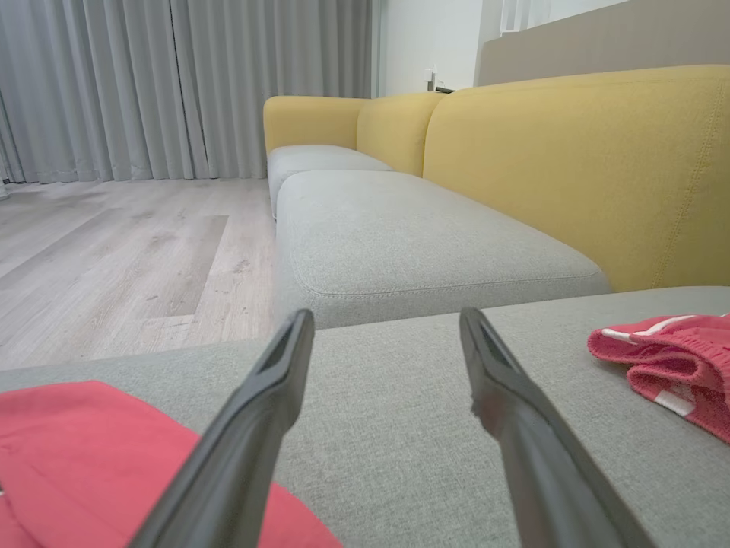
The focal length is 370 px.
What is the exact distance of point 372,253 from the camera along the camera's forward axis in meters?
0.59

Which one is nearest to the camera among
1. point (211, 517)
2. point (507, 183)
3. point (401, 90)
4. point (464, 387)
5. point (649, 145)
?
point (211, 517)

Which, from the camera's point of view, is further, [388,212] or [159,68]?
[159,68]

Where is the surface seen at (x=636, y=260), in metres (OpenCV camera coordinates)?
(0.493, -0.025, 0.642)

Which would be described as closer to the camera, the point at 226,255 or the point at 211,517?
the point at 211,517

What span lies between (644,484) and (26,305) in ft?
5.00

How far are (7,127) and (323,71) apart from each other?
2390mm

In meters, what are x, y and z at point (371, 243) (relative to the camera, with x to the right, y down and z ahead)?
(0.012, -0.049, 0.625)

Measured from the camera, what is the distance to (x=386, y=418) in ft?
0.75

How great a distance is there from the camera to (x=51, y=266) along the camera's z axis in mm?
1419

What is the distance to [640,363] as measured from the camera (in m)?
0.25

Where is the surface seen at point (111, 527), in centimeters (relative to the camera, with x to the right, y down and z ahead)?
(-8.6, 8.5, 12.1)

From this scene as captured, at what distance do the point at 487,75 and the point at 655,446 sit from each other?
5.723ft

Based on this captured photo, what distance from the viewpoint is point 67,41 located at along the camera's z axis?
106.45 inches

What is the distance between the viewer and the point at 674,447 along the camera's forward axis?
0.659 ft

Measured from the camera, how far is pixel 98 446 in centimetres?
15.6

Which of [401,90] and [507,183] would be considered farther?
[401,90]

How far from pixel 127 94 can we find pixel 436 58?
236.2cm

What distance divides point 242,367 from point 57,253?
1.70 metres

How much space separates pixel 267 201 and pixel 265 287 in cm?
134.8

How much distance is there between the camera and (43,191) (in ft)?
8.72

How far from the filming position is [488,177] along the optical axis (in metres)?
1.08

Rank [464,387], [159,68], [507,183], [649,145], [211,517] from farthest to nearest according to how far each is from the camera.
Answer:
1. [159,68]
2. [507,183]
3. [649,145]
4. [464,387]
5. [211,517]
